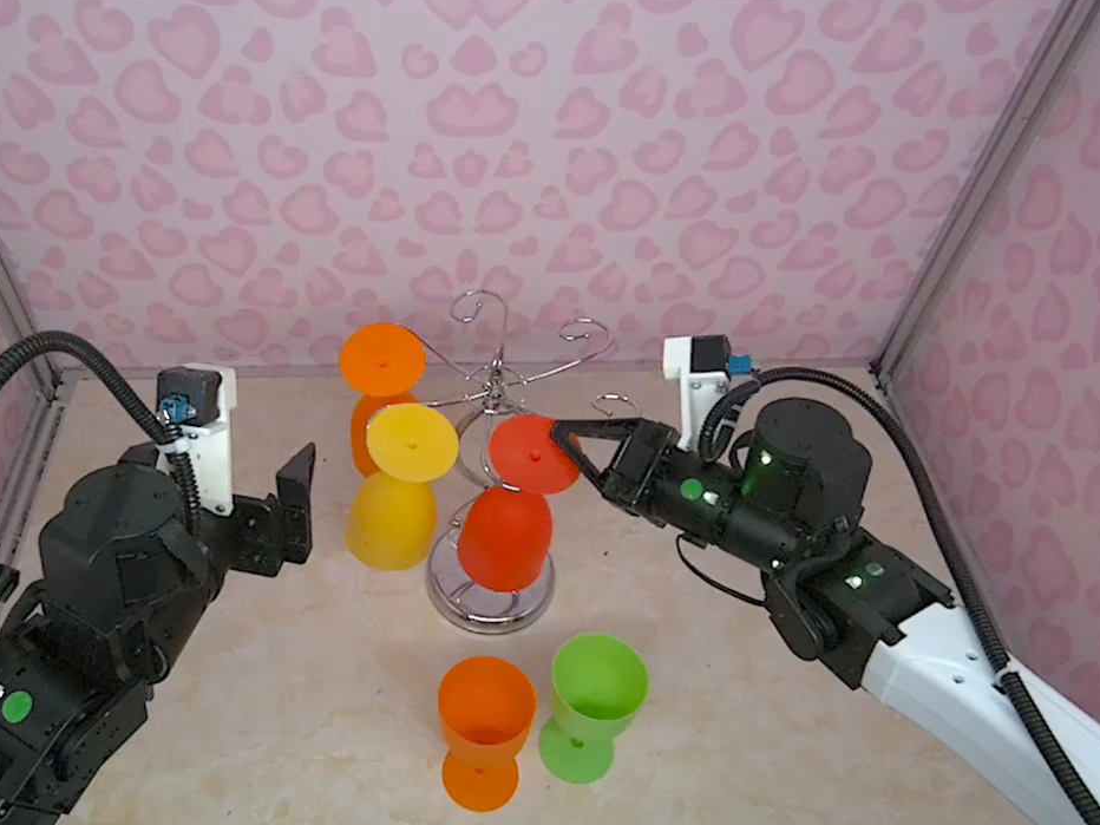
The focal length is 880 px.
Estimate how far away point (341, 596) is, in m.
1.01
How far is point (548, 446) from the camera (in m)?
0.70
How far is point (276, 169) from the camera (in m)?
1.03
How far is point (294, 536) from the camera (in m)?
0.59
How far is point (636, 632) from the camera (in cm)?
97.7
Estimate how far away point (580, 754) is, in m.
0.89
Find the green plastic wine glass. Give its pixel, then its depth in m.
(600, 680), 0.824 m
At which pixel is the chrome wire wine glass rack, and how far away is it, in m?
(473, 399), 0.766 m
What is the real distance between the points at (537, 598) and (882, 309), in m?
0.65
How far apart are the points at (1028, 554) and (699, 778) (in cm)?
47.9
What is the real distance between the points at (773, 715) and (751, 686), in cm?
3.6
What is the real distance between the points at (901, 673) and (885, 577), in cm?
6.3
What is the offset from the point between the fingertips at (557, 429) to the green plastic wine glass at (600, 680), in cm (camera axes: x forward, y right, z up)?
11.3, 5.7, -23.2
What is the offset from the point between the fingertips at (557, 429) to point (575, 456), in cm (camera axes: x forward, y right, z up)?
-2.3, 1.0, -2.2
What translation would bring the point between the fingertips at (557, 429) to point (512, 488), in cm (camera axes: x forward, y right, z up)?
-3.2, -3.9, -4.6
